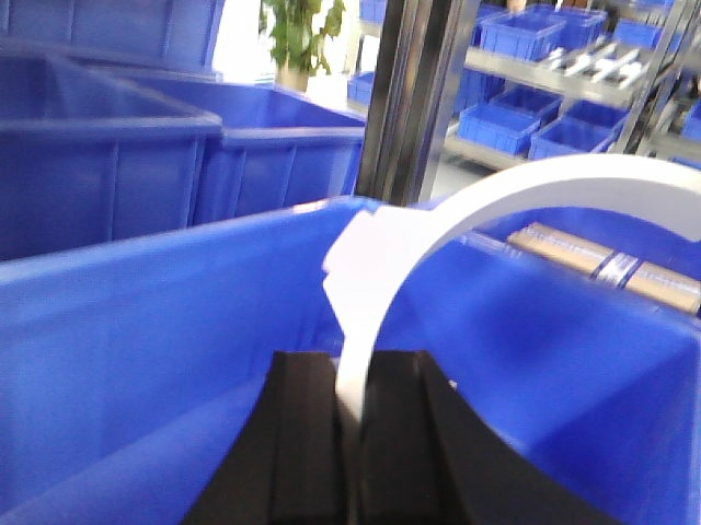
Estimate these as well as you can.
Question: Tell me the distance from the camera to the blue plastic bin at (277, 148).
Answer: approx. 701 mm

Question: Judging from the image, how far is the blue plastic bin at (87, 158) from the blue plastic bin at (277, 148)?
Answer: approx. 248 mm

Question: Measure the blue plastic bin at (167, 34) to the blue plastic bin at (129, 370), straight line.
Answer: approx. 932 mm

